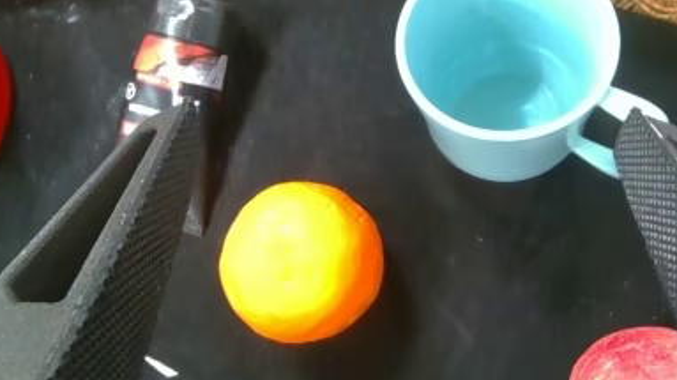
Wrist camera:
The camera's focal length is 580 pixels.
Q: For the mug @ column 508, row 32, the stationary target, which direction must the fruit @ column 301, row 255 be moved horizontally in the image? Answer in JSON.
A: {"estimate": "right"}
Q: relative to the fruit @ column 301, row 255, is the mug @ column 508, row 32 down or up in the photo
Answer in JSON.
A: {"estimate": "up"}
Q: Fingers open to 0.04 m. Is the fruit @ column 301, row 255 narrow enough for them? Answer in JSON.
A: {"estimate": false}
